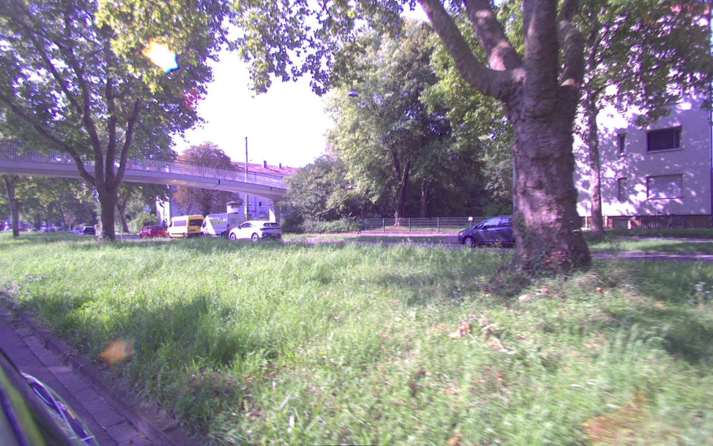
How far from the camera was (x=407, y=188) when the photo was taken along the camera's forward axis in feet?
119

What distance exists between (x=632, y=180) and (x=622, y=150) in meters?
2.06

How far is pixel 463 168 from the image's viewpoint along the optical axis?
95.1ft

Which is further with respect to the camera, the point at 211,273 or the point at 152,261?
the point at 152,261

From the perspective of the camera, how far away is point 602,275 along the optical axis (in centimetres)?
429

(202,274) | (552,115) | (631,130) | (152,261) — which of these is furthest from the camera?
(631,130)

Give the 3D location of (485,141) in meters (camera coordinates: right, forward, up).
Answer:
(7.23, 19.86, 4.16)

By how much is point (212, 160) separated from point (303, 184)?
21.3 m

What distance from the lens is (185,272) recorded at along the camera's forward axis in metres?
7.78

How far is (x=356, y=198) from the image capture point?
3771 centimetres

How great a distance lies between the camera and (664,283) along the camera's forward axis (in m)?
4.63

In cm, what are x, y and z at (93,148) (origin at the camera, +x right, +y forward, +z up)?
(-1282, 1843, 354)

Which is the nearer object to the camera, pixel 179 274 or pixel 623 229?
pixel 179 274

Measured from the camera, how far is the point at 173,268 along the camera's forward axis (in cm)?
812

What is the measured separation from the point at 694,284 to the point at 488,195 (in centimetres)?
4466

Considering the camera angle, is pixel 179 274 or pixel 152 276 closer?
pixel 179 274

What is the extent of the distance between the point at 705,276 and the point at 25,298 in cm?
1105

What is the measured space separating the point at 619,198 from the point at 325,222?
2348 centimetres

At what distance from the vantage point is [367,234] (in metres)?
31.8

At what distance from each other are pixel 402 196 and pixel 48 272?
27.6 metres

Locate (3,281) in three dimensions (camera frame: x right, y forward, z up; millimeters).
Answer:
(-8148, 8688, -1365)

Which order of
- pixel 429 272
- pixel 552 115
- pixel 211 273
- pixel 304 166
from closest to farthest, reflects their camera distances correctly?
pixel 552 115 → pixel 429 272 → pixel 211 273 → pixel 304 166

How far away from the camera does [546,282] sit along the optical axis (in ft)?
15.2
